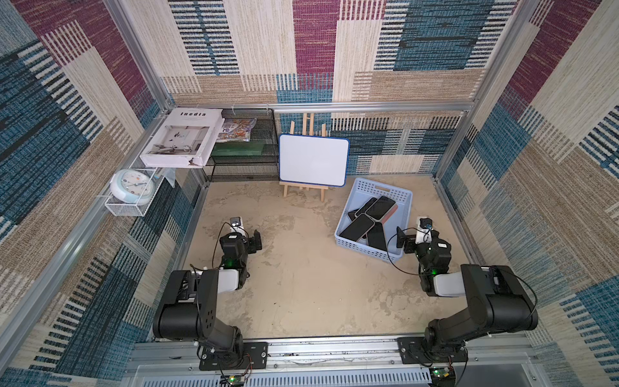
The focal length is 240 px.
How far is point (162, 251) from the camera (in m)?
0.913
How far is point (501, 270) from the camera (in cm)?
50.7
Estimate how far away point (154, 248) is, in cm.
87.1
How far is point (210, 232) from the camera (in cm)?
103.4
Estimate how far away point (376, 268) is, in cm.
94.4
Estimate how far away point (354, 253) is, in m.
0.951
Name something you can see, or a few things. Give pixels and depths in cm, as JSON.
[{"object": "white cardboard box", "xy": [187, 137], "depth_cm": 76.6}, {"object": "small whiteboard blue frame", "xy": [321, 154], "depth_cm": 139.2}, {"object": "wooden tabletop easel", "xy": [322, 188], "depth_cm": 109.0}, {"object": "green flat board", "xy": [252, 148], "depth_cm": 108.6}, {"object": "colourful snack packet", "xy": [239, 130], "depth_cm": 85.8}, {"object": "black wire mesh shelf", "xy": [256, 160], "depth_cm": 117.0}]
